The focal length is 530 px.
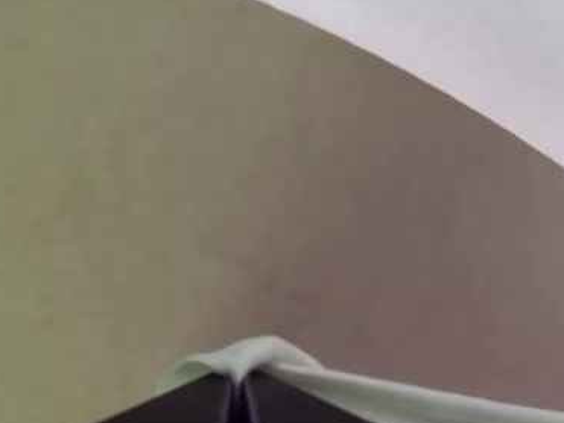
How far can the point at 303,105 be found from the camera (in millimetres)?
248

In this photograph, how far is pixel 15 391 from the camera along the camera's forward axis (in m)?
0.162

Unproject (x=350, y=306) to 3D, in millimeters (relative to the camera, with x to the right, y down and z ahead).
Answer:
(30, 41, 222)

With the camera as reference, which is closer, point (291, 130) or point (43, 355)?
point (43, 355)

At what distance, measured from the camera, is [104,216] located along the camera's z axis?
19.6 cm

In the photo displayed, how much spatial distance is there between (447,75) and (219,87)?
0.144 meters

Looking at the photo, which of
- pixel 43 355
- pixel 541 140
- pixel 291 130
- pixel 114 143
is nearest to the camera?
pixel 43 355

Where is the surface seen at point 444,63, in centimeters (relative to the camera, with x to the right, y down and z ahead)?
(9.7, -8.8, 29.3)

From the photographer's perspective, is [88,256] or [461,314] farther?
[461,314]

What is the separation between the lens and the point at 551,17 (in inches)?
9.75

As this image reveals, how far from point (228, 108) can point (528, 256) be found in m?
0.183

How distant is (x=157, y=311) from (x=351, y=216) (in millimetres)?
97

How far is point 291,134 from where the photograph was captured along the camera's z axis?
24.0 cm

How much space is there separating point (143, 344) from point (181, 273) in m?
0.032

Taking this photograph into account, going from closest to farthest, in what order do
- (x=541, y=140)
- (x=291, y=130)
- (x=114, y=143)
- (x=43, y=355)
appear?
(x=43, y=355) < (x=114, y=143) < (x=291, y=130) < (x=541, y=140)

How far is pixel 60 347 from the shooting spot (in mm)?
174

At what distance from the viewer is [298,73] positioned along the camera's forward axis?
0.254 meters

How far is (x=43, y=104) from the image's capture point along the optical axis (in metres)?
0.202

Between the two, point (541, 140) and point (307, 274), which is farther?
point (541, 140)

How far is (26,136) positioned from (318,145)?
0.130 m

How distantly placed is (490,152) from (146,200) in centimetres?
19.6

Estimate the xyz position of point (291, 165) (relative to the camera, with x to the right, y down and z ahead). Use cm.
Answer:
(0.4, -2.1, 23.5)

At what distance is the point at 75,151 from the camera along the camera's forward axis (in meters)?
0.200
